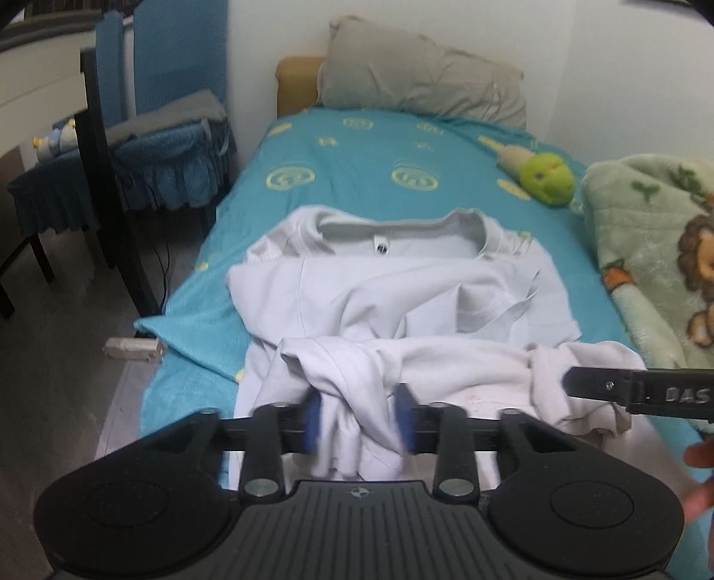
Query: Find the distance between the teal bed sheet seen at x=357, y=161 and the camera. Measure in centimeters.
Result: 52.6
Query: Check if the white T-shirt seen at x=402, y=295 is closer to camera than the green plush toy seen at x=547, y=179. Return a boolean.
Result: true
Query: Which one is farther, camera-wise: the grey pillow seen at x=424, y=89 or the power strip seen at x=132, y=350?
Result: grey pillow
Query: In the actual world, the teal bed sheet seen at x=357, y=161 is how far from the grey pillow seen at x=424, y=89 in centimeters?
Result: 51.2
